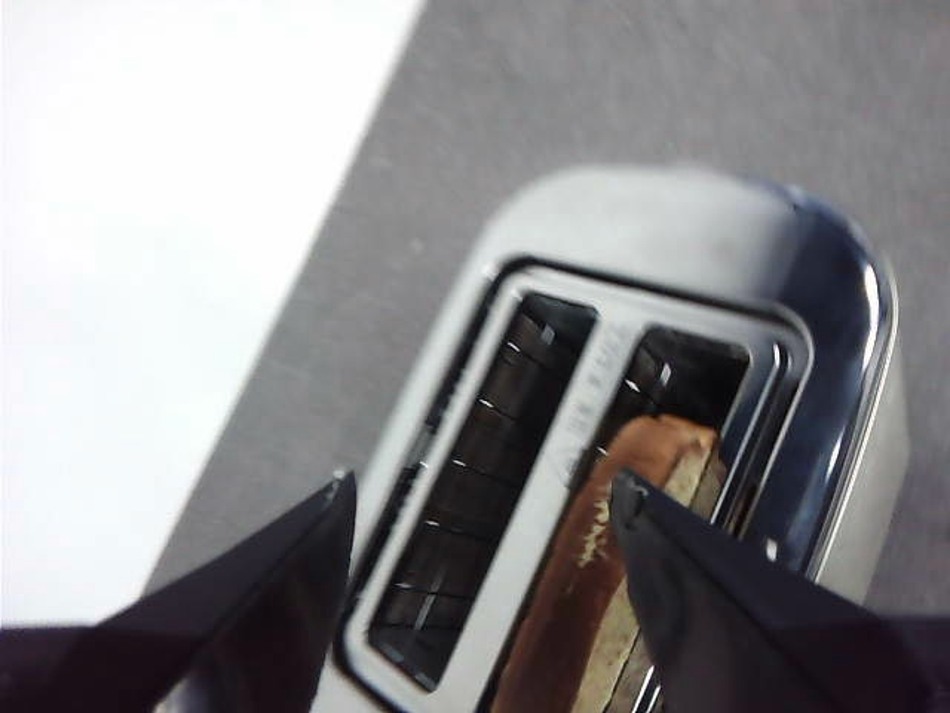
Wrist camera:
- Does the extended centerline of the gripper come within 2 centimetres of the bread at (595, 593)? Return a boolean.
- False
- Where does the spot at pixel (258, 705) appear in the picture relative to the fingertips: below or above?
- The spot at pixel (258, 705) appears below the fingertips in the picture.
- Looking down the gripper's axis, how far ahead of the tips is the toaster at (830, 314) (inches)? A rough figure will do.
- 3 inches in the pointing direction.
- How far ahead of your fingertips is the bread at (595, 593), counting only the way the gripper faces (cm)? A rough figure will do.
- About 2 centimetres, forward only.
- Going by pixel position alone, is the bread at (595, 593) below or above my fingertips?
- The bread at (595, 593) appears below the fingertips in the photo.
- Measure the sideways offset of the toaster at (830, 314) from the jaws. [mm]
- Probably 100 millimetres right.
